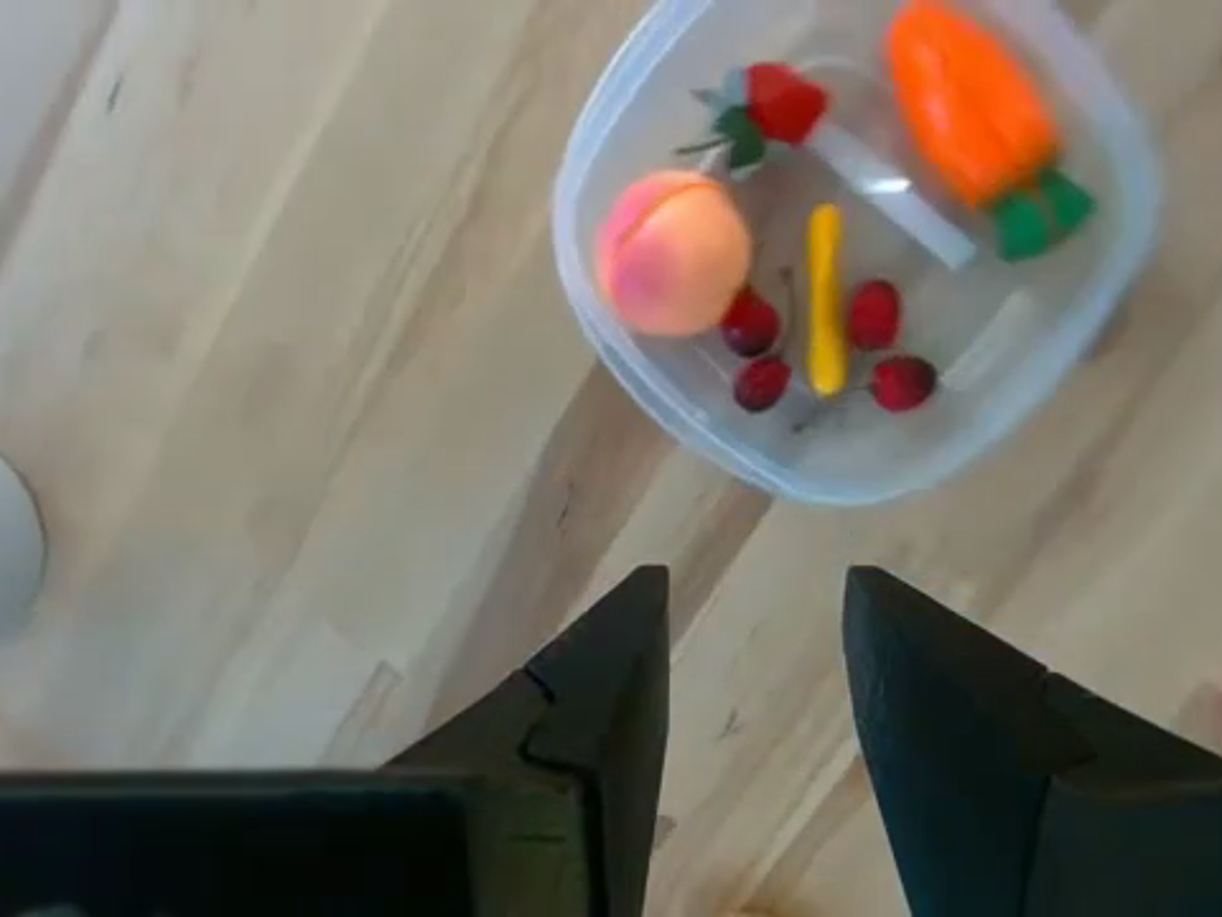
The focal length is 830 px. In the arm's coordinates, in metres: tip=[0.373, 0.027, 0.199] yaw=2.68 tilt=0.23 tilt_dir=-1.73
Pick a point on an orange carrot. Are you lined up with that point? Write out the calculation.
Orange carrot: at (971, 95)
Going straight down, the gripper lands at: (763, 450)
Gap right in the image ≈ 0.064 m
Gap up in the image ≈ 0.114 m
Image right, in the arm's axes = (cos(yaw), sin(yaw)) = (cos(2.68), sin(2.68)) = (-0.895, 0.445)
Image up, in the arm's axes = (-sin(yaw), cos(yaw)) = (-0.445, -0.895)
Move = gap right × image right + gap up × image up = 0.064 × (-0.895, 0.445) + 0.114 × (-0.445, -0.895) = (-0.108, -0.074) m
Target = tip + move = (0.373, 0.027) + (-0.108, -0.074) = (0.265, -0.047) m
Distance to move = √((-0.108)² + (-0.074)²) = 0.131 m
Lined up (within 0.02 m)? 0.131 ≥ 0.02, so no
